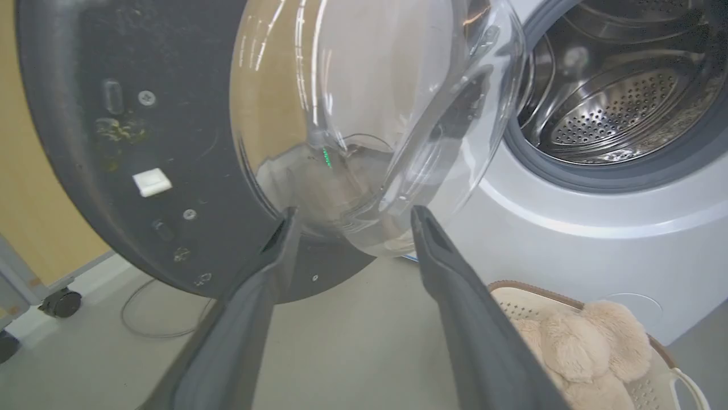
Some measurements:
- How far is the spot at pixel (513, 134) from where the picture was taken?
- The spot at pixel (513, 134) sits about 474 mm away.
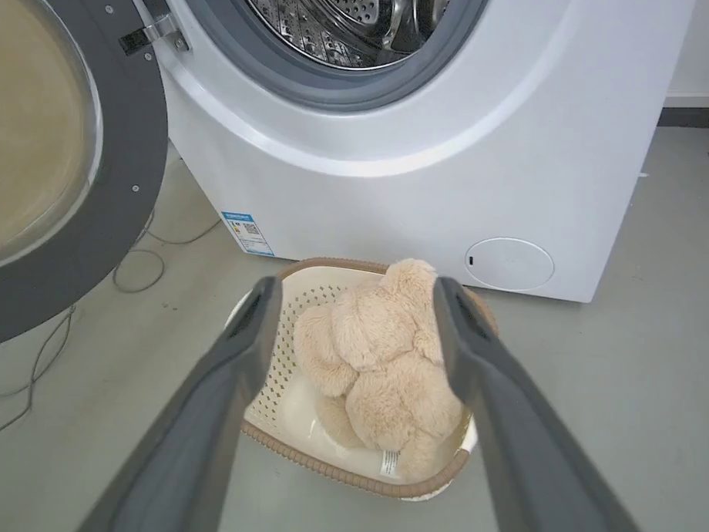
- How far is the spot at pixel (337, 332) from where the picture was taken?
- The spot at pixel (337, 332) sits about 446 mm away.
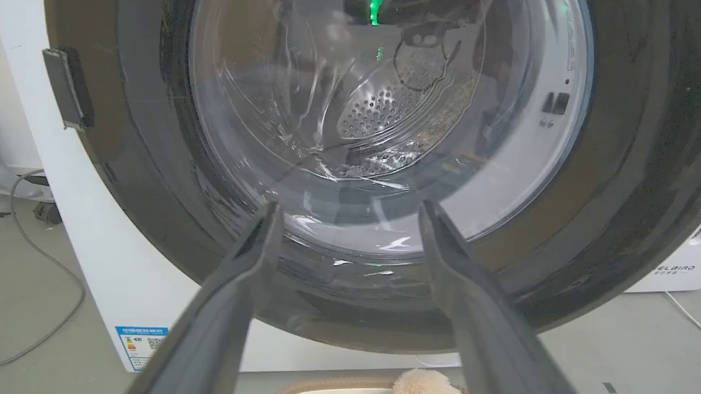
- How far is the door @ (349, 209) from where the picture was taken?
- The door @ (349, 209) sits about 397 mm away.
